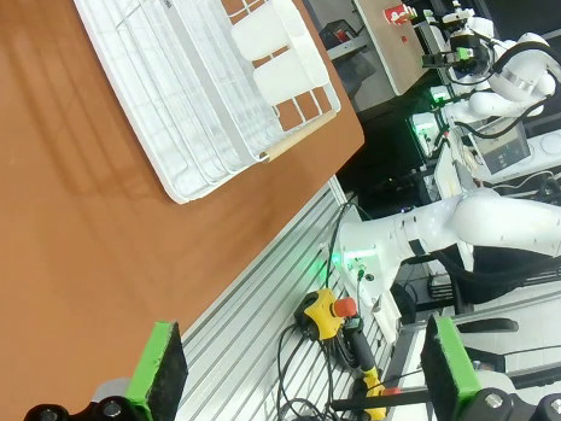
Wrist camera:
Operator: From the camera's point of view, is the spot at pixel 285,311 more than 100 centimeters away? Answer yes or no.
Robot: No
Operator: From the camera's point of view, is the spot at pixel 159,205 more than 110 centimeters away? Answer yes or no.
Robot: No
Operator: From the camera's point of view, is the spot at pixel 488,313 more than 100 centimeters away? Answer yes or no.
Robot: Yes
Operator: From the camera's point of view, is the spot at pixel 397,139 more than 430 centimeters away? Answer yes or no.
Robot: No
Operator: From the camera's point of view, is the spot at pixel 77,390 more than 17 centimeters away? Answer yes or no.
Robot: Yes
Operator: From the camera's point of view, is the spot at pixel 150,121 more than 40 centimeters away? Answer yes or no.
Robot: Yes
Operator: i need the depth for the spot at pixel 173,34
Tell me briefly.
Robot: Roughly 61.4 centimeters.
